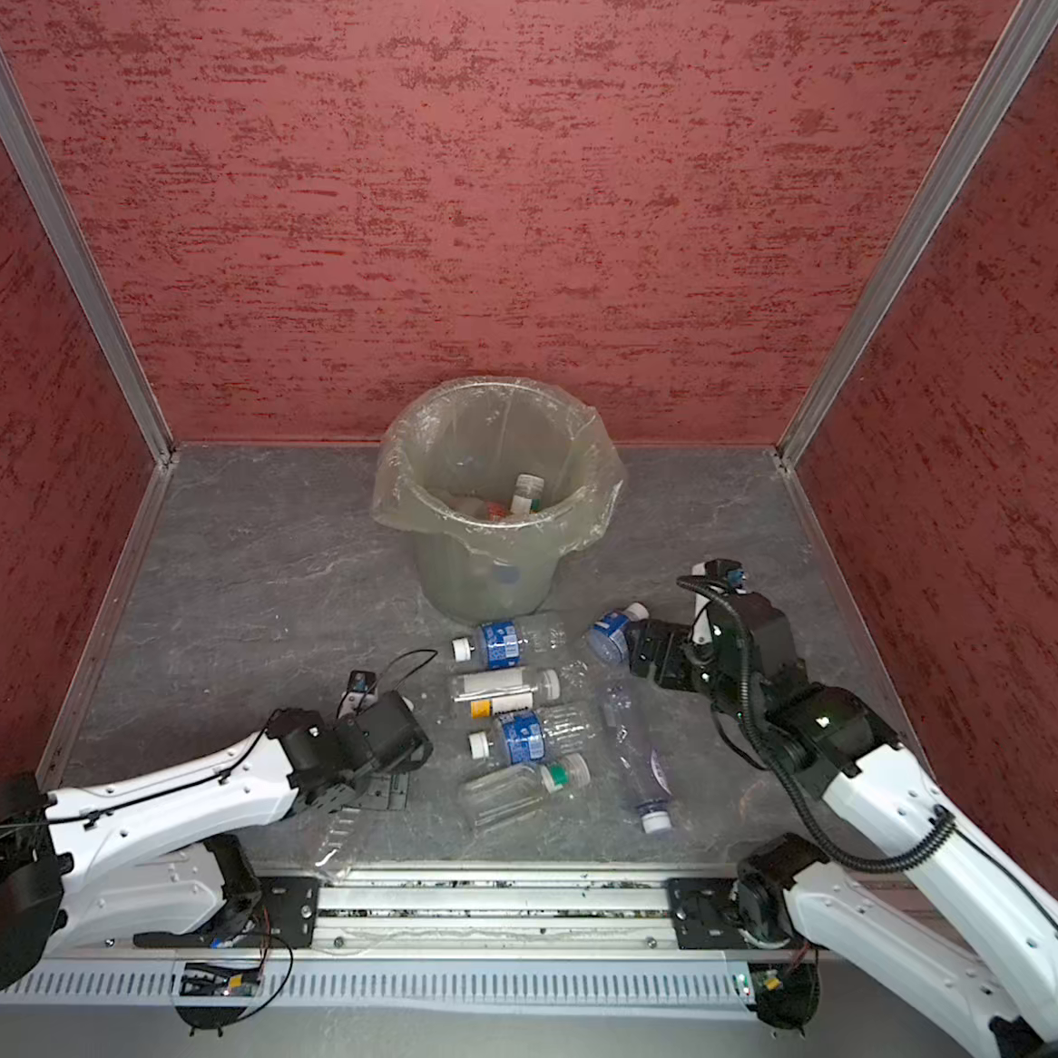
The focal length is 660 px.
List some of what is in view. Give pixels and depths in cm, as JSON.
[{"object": "tall clear bottle white cap", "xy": [643, 749], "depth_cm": 88.5}, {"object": "clear plastic bin liner", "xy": [506, 472], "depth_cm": 101.0}]
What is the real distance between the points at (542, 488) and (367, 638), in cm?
34.8
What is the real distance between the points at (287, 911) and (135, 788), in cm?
37.7
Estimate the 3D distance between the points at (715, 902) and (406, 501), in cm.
59.1
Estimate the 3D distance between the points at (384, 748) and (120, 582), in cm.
69.8
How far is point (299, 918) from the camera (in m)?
0.752
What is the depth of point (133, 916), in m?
0.562
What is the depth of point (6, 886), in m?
0.411
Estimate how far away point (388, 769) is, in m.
0.661
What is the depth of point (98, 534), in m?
1.072
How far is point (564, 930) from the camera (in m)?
0.753
